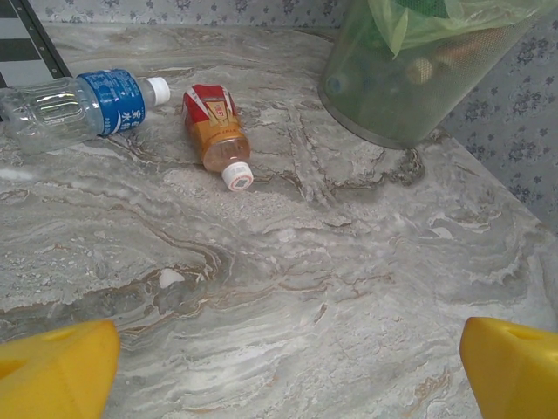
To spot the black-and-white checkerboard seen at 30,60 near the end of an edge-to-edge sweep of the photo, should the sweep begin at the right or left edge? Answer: Right
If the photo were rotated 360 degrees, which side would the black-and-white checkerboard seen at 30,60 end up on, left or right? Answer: Left
